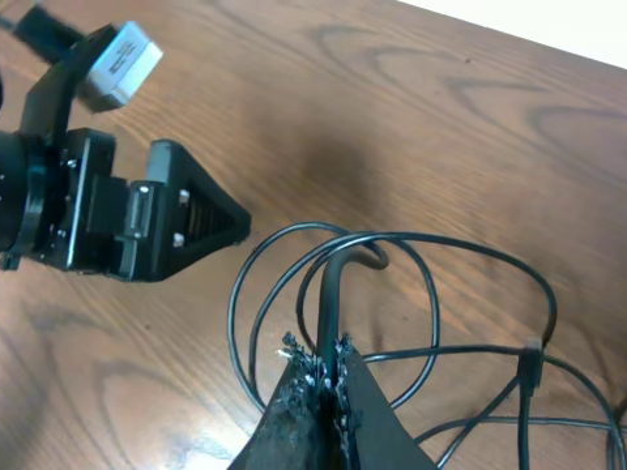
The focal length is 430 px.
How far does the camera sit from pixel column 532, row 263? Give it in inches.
15.1 in
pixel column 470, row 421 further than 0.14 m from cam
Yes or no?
Yes
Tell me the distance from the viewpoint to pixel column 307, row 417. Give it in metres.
0.066 m
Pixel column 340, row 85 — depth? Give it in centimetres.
50.9 cm
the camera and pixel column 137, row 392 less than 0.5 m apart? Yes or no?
Yes
